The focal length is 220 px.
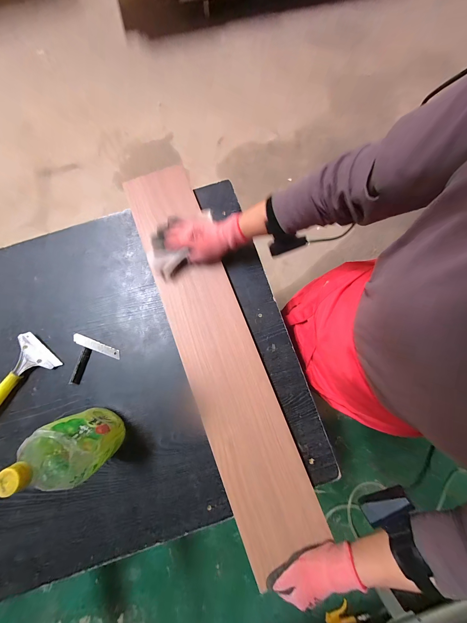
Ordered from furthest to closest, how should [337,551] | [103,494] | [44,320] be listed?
[44,320]
[103,494]
[337,551]

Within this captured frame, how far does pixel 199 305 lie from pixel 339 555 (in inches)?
18.78

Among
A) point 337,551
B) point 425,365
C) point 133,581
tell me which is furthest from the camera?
point 133,581

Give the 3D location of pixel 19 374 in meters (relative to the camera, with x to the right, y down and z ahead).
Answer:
(-0.438, 0.129, 0.450)

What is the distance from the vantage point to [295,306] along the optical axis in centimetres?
54.9

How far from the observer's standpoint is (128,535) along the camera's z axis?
408mm

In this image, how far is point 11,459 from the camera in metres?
0.43

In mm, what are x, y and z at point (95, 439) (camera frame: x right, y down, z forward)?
(-221, 204, 353)

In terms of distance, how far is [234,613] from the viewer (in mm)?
1039

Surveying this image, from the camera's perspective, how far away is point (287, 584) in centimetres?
34.7

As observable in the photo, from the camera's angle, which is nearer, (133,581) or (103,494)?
(103,494)

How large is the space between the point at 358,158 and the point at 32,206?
6.739ft

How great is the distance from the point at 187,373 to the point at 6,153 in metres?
2.33

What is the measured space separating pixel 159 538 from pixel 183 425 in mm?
201

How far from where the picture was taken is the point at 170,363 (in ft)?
1.50

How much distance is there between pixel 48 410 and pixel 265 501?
461 millimetres

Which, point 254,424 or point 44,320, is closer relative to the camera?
point 254,424

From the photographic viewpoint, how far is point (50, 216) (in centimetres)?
149.9

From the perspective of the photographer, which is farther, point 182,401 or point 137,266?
point 137,266

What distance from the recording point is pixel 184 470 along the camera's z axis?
423 mm

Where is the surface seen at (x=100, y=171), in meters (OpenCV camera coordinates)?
(-0.885, -0.927, 1.464)

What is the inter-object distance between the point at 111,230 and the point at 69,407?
39.6 cm

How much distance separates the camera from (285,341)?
460mm
